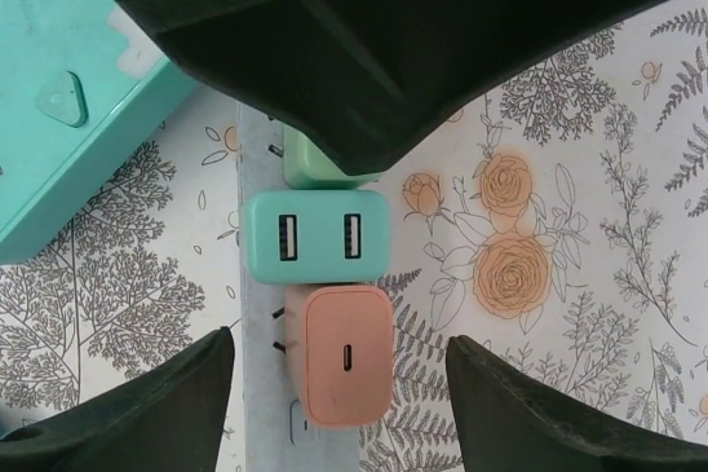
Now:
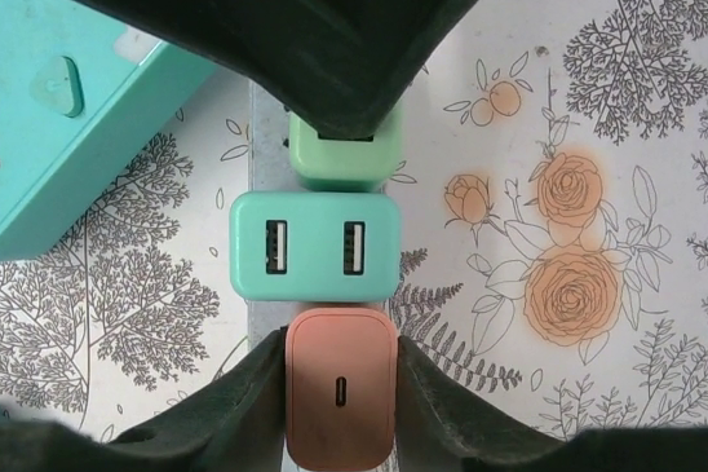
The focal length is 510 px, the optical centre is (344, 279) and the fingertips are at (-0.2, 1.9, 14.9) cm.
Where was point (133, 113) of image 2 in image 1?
[131, 123]
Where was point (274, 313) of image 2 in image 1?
[267, 301]
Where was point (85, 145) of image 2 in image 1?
[89, 153]
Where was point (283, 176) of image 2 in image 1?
[270, 177]
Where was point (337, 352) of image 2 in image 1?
[344, 323]
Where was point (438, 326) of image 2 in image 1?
[402, 307]
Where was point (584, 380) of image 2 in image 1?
[525, 347]
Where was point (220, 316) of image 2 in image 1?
[205, 309]
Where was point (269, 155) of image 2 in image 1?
[256, 160]
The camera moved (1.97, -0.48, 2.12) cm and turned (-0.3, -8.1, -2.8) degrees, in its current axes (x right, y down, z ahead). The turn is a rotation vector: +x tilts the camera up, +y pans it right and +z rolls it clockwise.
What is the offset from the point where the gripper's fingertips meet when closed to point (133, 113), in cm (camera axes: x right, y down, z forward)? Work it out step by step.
Match in image 1: (131, 123)
Lens distortion: small
Without the rotation = (131, 123) rotated by (0.3, 8.1, 2.8) degrees = (219, 119)
Shift in x = 219 - 133 = 86 px
Pixels from centre = 219 - 344 = -125 px
Depth = (focal length * move right - pixels from centre * move ahead) / shift = (510 * 1.97 - (-125) * 2.12) / 86 = (1004.7 - (-265)) / 86 = 1269.7 / 86 = 14.8 cm
Right of the camera = (x - centre x) * depth / focal length = (133 - 344) * 14.8 / 510 = -6.1 cm
Down from the camera = (y - centre y) * depth / focal length = (113 - 279) * 14.8 / 510 = -4.8 cm
From the fingertips = (right, down, depth) - fingertips = (-6.1, -4.8, 14.8) - (-0.2, 1.9, 14.9) = (-5.9, -6.7, -0.1) cm
Is that point where the fingertips would close? no
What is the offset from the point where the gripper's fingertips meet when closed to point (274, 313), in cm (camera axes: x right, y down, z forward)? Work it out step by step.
Match in image 1: (267, 301)
Lens distortion: small
Without the rotation = (267, 301) rotated by (0.3, 8.1, 2.8) degrees = (339, 296)
Shift in x = 339 - 274 = 65 px
Pixels from centre = 339 - 344 = -5 px
Depth = (focal length * move right - pixels from centre * move ahead) / shift = (510 * 1.97 - (-5) * 2.12) / 65 = (1004.7 - (-10.6)) / 65 = 1015.3 / 65 = 15.6 cm
Right of the camera = (x - centre x) * depth / focal length = (274 - 344) * 15.6 / 510 = -2.1 cm
Down from the camera = (y - centre y) * depth / focal length = (313 - 279) * 15.6 / 510 = 1.0 cm
From the fingertips = (right, down, depth) - fingertips = (-2.1, 1.0, 15.6) - (-0.2, 1.9, 14.9) = (-1.9, -0.9, 0.7) cm
Is that point where the fingertips would close? maybe
